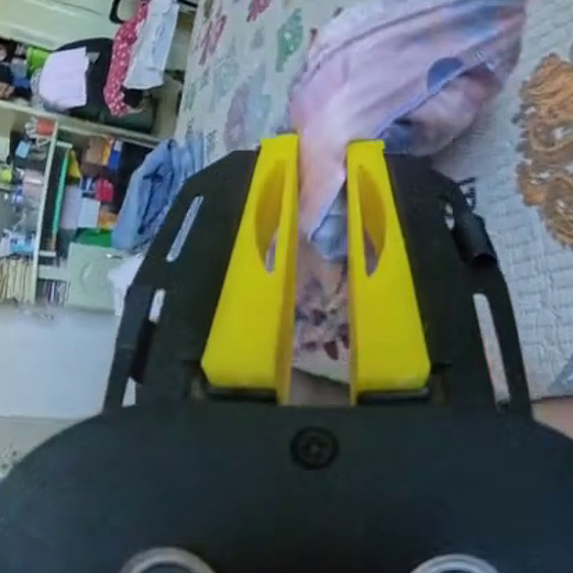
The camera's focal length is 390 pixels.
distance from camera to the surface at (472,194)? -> 0.25 metres.
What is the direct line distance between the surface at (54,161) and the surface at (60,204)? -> 0.25 metres.
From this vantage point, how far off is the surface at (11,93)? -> 1.77 metres.
